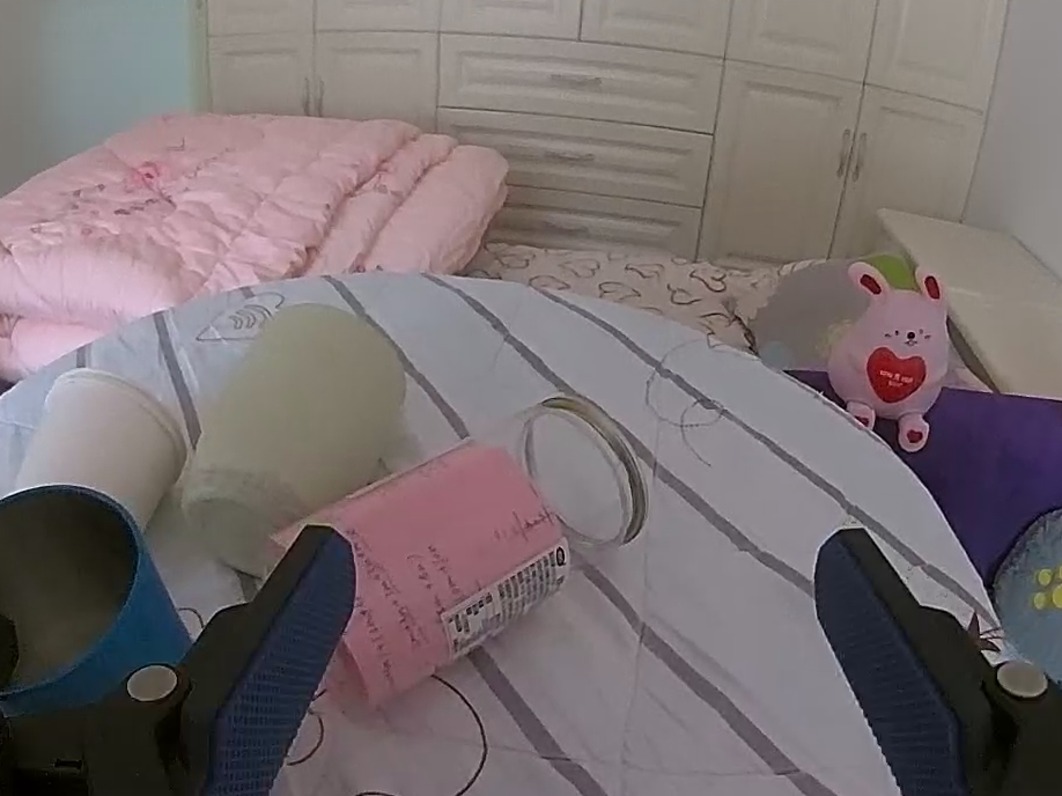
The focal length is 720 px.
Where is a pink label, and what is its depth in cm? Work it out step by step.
Pixel: (456, 528)
Edge pixels: (396, 475), (478, 641)
Span in pixels = √((478 − 396)² + (641 − 475)²) = 185 px
Physical span ≈ 6.1 cm
Depth = focal length × physical span ÷ span in pixels = 720 × 6.1 ÷ 185 = 23.7 cm
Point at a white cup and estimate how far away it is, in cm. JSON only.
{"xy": [103, 434], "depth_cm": 23.8}
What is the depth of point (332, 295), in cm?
46.4
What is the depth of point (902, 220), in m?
1.559
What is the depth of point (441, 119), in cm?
194.1
